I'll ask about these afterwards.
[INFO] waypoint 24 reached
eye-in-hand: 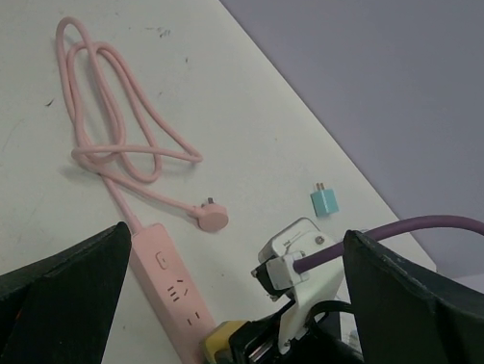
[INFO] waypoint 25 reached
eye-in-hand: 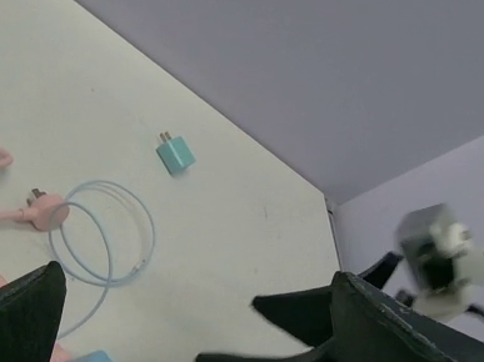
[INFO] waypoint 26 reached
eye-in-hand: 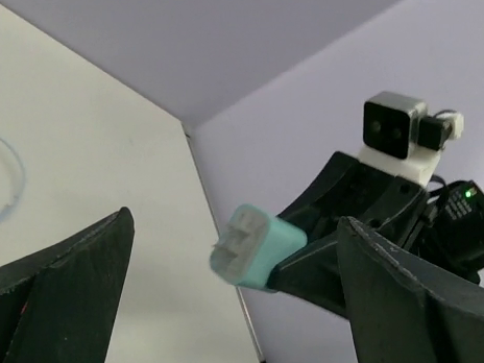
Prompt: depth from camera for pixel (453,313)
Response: 6.4 cm.

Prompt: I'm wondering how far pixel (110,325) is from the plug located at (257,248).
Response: I get 9.8 cm.

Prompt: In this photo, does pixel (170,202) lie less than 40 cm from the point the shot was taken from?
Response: No

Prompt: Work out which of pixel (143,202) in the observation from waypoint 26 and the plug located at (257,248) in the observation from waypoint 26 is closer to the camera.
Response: Looks like the plug located at (257,248) in the observation from waypoint 26.

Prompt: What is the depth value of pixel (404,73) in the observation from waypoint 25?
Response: Estimated at 84.4 cm.

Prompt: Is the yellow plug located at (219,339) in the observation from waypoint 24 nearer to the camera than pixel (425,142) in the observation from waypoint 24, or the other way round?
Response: Should be the yellow plug located at (219,339) in the observation from waypoint 24.

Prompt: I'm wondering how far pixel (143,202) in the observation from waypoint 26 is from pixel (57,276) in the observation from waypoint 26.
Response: Around 67.1 cm.

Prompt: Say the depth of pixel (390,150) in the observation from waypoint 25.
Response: It's 100.6 cm away.

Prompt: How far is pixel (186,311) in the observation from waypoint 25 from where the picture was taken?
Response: 58.1 cm from the camera.

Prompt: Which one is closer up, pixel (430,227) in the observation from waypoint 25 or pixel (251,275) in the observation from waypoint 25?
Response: It looks like pixel (430,227) in the observation from waypoint 25 is nearer.

